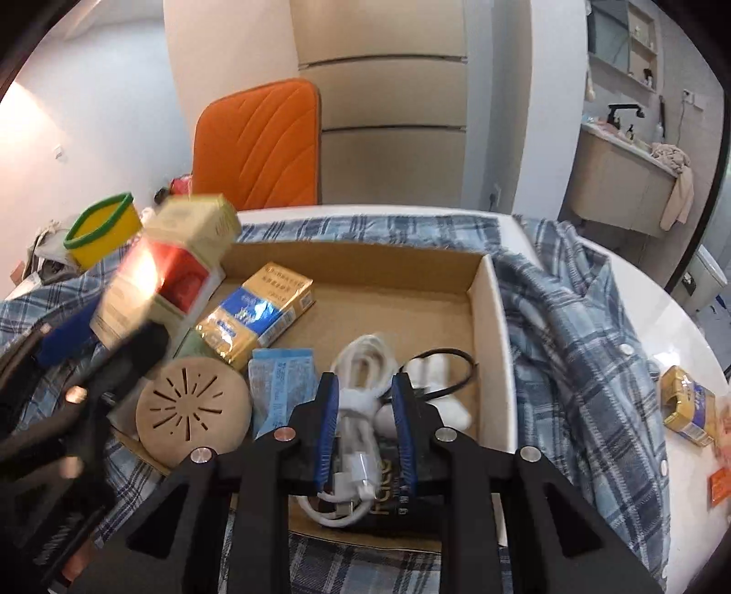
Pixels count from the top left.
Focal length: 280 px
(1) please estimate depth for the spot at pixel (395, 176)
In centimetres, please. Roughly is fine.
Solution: about 89 centimetres
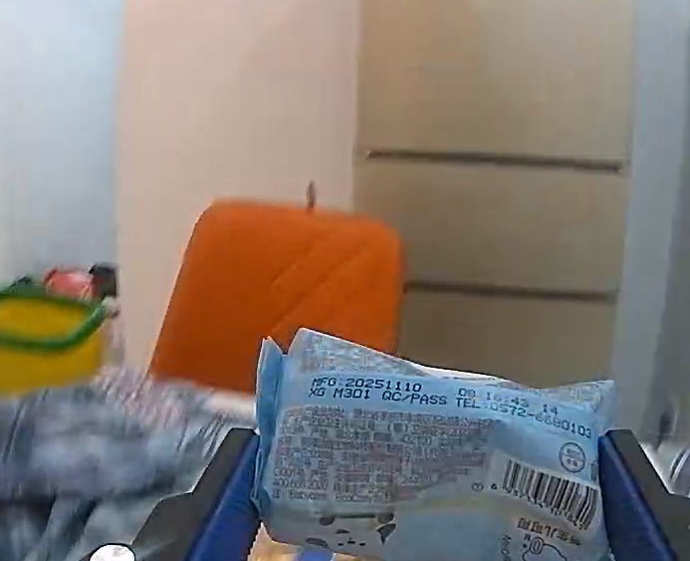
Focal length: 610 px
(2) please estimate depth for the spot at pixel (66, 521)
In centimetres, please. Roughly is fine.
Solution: about 35 centimetres
